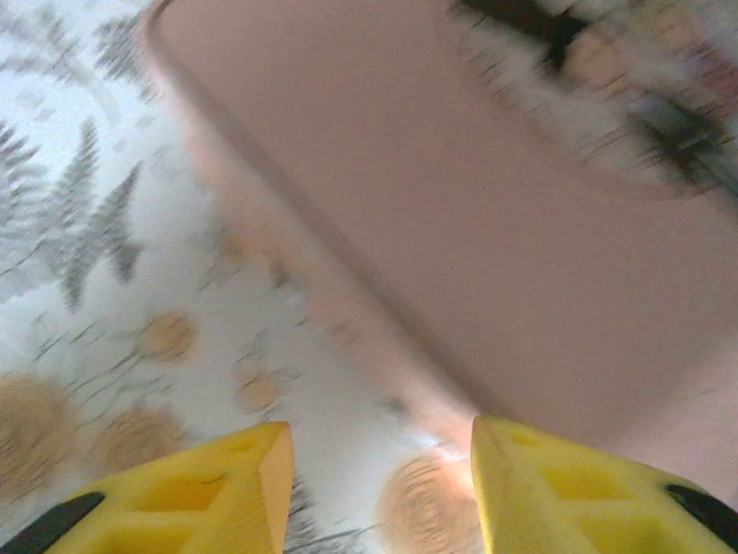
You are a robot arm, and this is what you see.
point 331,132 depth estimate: 103 millimeters
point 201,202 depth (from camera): 182 millimeters
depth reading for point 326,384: 171 millimeters
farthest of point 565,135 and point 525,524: point 565,135
